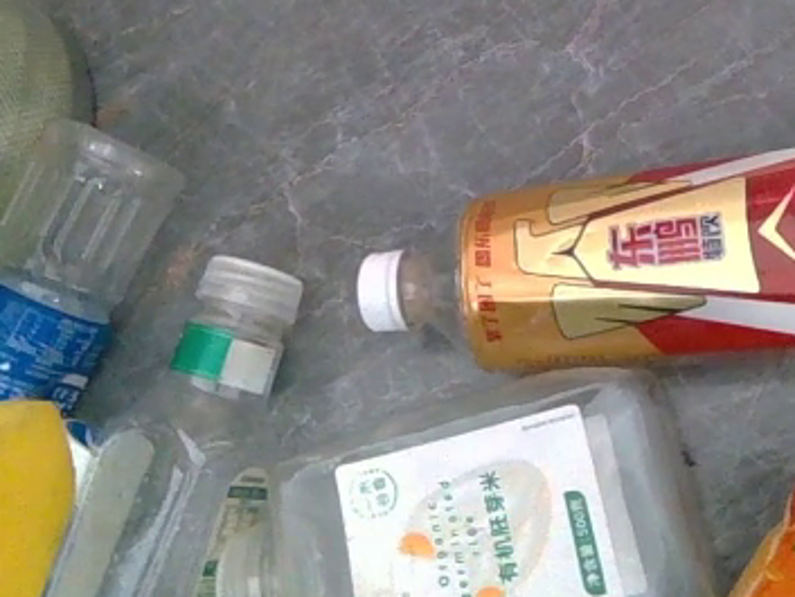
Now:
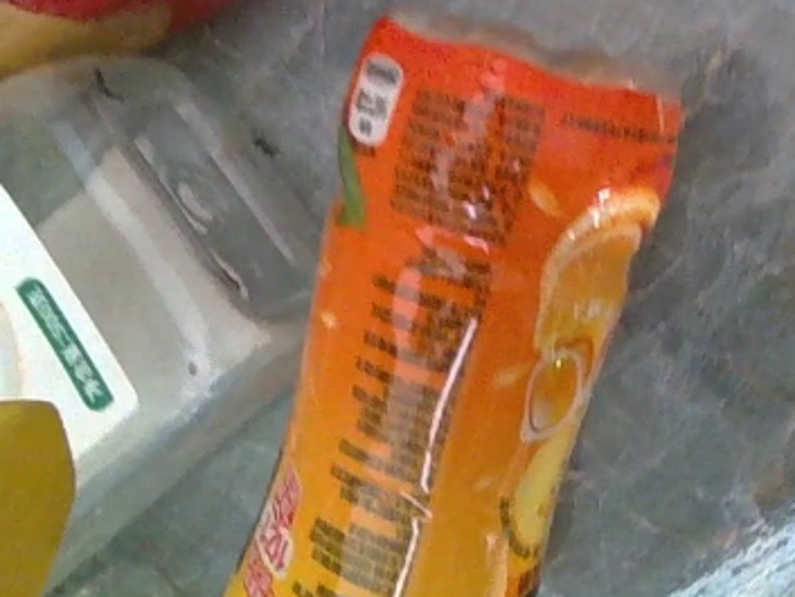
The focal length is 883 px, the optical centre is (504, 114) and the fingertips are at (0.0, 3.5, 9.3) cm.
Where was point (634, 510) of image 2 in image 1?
out of view
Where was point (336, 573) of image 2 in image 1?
out of view
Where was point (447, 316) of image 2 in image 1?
out of view
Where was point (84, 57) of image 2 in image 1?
[645, 369]
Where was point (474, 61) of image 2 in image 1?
out of view
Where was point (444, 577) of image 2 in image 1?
out of view
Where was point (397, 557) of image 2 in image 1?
out of view
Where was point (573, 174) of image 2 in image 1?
out of view
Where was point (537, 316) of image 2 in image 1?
out of view
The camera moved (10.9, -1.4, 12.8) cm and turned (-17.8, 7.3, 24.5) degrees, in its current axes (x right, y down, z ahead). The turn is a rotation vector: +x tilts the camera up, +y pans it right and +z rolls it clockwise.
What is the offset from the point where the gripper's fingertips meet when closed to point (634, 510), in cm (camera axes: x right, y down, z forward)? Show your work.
Match in image 1: out of view, so can't triangulate
Depth ≈ 19.9 cm
Right of the camera = (x - centre x) × depth / focal length = (634 - 504) × 19.9 / 883 = 2.9 cm
Down from the camera = (y - centre y) × depth / focal length = (510 - 114) × 19.9 / 883 = 8.9 cm
Offset = (right, down, depth) - fingertips = (2.9, 8.9, 19.9) - (0.0, 3.5, 9.3) = (2.9, 5.4, 10.6) cm
Between the fingers? no
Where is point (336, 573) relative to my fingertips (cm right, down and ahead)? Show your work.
Match in image 1: out of view, so can't triangulate
Depth ≈ 15.1 cm
Right of the camera = (x - centre x) × depth / focal length = (336 - 504) × 15.1 / 883 = -2.9 cm
Down from the camera = (y - centre y) × depth / focal length = (573 - 114) × 15.1 / 883 = 7.8 cm
Offset = (right, down, depth) - fingertips = (-2.9, 7.8, 15.1) - (0.0, 3.5, 9.3) = (-2.9, 4.3, 5.8) cm
Between the fingers? no
